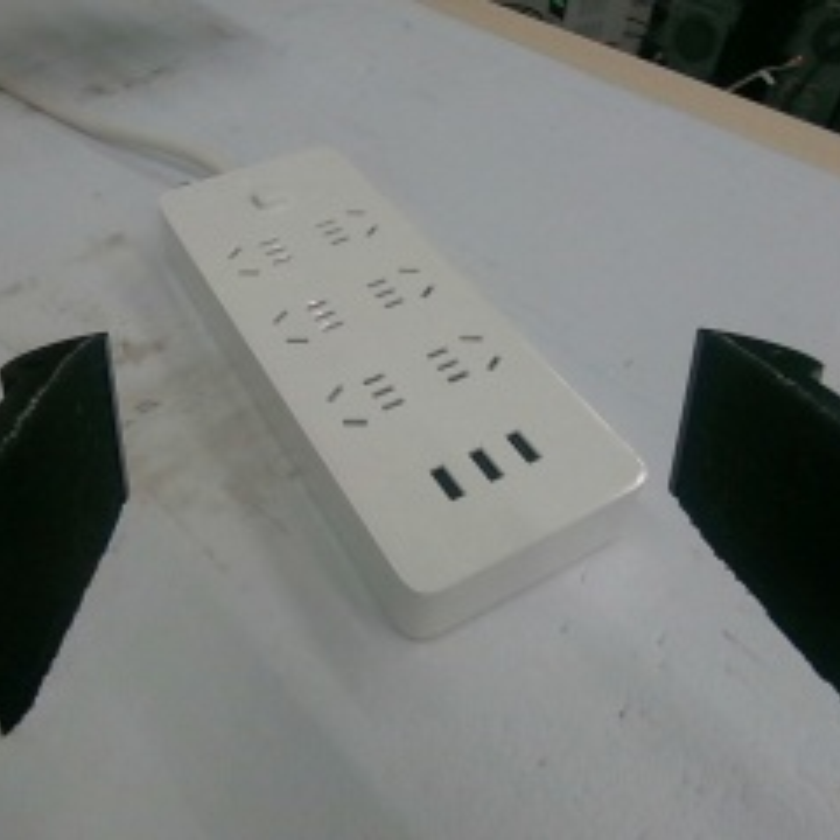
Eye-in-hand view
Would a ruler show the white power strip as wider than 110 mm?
no
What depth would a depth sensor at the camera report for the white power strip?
The camera is 229 mm from the white power strip.
